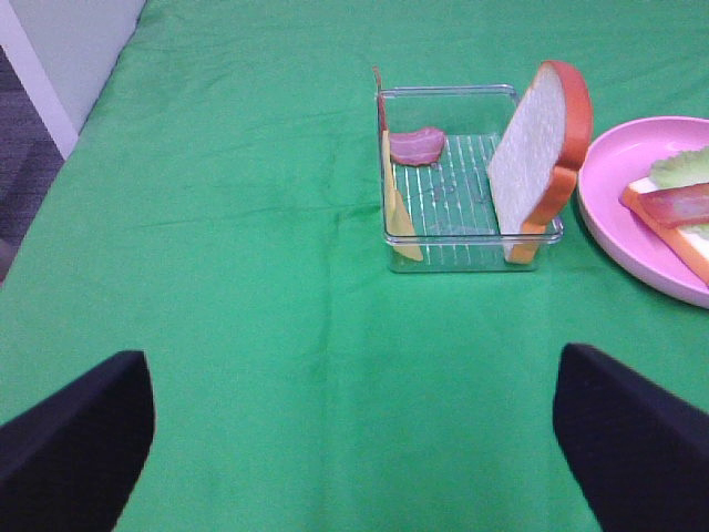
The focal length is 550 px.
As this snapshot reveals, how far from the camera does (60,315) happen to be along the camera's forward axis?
42.5cm

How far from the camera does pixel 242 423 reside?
367 mm

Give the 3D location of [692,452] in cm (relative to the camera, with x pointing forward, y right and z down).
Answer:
(7.7, 4.8, 3.0)

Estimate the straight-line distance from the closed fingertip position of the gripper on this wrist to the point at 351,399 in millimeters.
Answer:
267

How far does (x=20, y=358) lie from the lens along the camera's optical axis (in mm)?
402

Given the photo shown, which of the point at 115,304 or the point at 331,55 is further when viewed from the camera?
the point at 331,55

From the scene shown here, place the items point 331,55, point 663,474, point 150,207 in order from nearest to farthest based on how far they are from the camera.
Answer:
point 663,474 < point 150,207 < point 331,55

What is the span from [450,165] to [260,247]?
0.20 m

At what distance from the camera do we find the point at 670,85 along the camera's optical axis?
1.970ft

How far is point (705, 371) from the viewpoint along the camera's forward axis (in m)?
0.39

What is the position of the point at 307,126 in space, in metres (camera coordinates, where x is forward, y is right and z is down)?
(0.568, -0.047, -0.119)

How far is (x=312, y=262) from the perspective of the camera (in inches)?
17.83

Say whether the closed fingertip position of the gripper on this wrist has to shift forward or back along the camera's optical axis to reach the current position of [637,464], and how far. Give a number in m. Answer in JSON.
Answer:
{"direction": "back", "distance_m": 0.029}

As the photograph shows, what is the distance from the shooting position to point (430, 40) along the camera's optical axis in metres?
0.67

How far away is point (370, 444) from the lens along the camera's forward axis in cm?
35.7

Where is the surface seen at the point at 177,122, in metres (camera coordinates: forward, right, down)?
(0.576, -0.183, -0.125)

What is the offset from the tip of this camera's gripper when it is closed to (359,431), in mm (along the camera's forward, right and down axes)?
(242, 5, 94)

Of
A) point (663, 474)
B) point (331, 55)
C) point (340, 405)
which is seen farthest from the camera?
point (331, 55)

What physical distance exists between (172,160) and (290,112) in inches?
5.24

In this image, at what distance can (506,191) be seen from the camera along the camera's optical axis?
0.45m

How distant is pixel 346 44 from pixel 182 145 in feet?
0.81

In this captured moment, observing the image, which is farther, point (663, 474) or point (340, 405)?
point (340, 405)

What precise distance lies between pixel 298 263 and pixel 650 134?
0.35 meters

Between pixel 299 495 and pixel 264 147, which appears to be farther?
pixel 264 147

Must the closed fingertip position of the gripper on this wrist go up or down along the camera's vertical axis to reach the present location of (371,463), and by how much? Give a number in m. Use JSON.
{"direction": "down", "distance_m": 0.109}

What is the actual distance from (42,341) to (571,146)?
15.79 inches

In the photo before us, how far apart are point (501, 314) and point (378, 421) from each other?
0.416 ft
